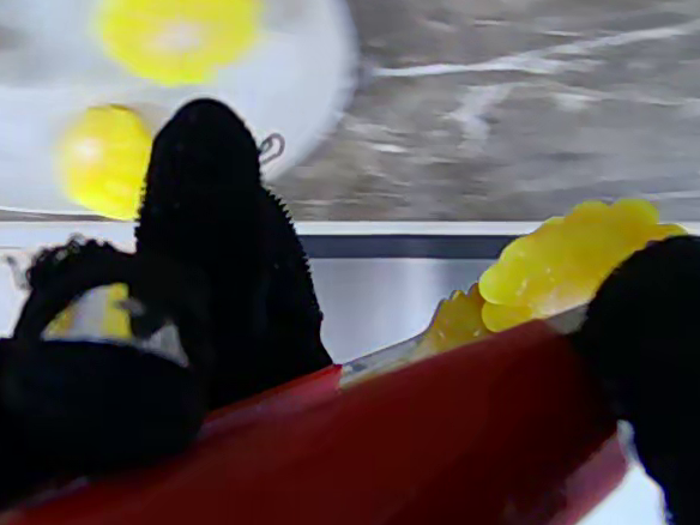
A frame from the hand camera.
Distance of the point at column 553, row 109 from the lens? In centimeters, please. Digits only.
31.8

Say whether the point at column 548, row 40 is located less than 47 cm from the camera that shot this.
Yep.

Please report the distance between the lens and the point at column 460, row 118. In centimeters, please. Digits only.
32.2

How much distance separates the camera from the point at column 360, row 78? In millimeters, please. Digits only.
279

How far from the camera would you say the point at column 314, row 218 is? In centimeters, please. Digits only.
45.2

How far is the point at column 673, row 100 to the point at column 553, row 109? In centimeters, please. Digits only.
4.8

